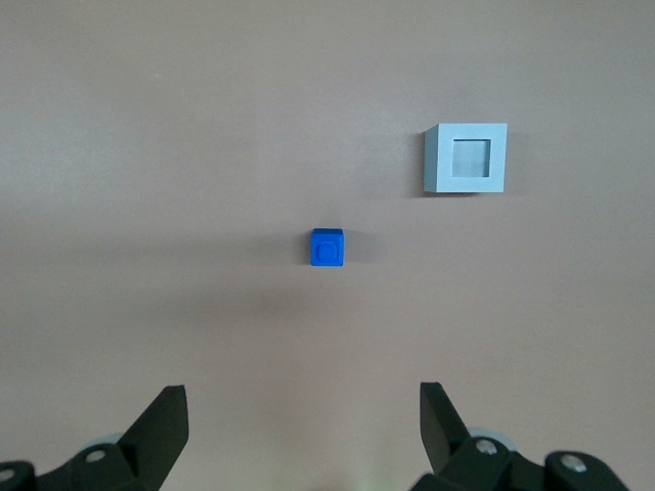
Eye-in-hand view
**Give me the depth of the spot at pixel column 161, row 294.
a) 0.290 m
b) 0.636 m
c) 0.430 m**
b

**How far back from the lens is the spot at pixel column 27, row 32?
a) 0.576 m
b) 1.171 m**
a

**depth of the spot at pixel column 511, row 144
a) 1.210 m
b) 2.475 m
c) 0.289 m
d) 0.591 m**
d

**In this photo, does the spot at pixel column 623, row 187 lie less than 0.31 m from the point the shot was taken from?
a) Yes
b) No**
b

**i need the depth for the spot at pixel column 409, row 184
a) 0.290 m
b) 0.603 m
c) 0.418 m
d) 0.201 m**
b

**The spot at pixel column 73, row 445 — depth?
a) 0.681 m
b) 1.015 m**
a

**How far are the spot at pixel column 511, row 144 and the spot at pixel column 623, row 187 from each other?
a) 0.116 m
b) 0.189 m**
b

